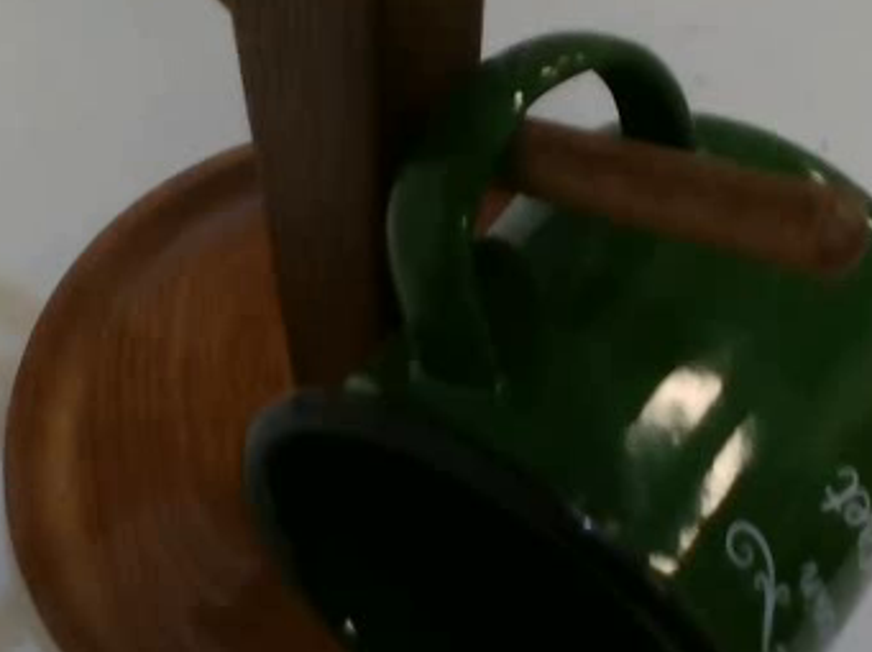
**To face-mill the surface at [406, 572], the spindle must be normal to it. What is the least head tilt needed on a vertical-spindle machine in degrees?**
45

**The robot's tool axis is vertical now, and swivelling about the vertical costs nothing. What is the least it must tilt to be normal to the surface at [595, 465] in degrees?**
18

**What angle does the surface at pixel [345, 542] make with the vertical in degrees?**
24

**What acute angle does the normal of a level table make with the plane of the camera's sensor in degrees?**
62

